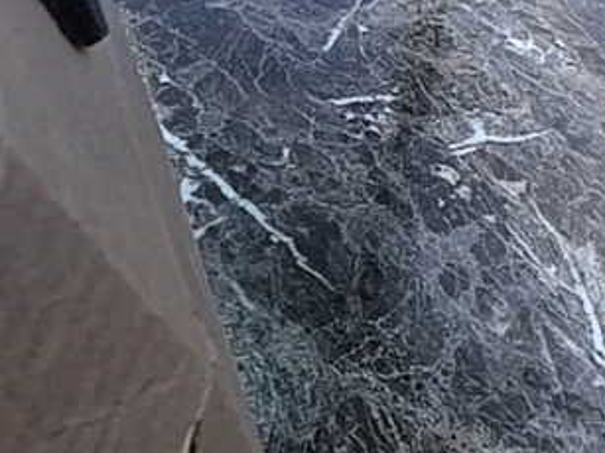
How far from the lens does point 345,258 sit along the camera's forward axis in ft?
0.969

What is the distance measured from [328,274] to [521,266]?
0.091 meters

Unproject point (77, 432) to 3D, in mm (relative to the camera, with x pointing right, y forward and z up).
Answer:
(-22, 63, -21)

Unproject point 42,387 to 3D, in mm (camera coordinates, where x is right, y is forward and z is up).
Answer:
(-24, 58, -15)

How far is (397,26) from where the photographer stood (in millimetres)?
442

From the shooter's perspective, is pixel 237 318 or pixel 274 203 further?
pixel 274 203

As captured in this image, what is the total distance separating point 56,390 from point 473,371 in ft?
0.739

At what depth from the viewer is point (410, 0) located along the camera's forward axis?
471 millimetres

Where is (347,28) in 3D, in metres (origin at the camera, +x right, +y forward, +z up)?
(0.032, 0.435, 0.130)

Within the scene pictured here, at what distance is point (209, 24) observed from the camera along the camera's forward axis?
1.400 ft

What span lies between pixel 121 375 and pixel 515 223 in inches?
11.03

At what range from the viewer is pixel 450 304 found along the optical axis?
0.283 meters

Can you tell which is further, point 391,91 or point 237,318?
point 391,91

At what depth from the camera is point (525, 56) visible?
0.431 meters

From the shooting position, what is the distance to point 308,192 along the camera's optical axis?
1.060 ft

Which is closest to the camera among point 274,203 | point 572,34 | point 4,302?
point 4,302

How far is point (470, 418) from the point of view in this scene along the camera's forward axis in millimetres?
246

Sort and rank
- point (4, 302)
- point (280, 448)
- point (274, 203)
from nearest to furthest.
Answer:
point (4, 302), point (280, 448), point (274, 203)

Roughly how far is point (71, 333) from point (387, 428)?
7.76 inches

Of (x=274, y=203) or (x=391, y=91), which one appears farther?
(x=391, y=91)

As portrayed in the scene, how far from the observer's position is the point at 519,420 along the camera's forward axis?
247 mm

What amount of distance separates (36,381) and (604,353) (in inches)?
10.50

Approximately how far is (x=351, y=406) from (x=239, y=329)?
0.055 m
